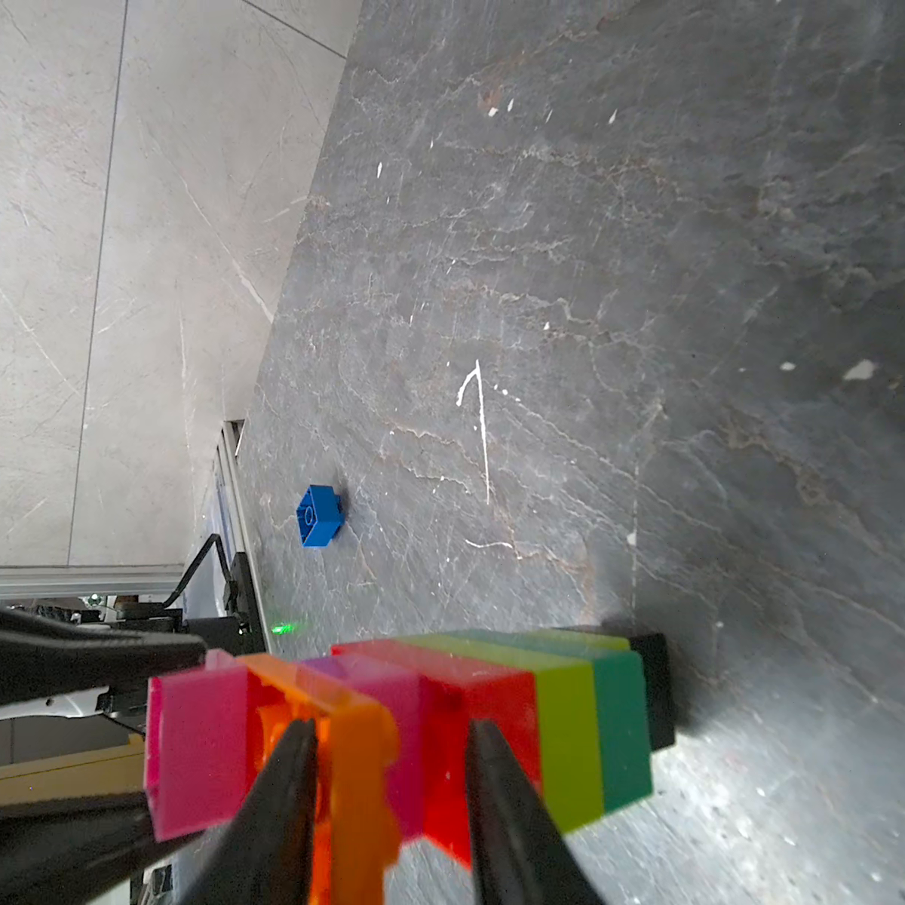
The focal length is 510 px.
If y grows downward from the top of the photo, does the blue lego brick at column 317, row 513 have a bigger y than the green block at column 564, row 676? no
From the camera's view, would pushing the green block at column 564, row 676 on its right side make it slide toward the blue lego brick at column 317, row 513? yes
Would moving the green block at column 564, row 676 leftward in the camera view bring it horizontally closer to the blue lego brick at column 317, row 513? yes
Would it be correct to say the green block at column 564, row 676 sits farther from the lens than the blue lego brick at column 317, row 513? no
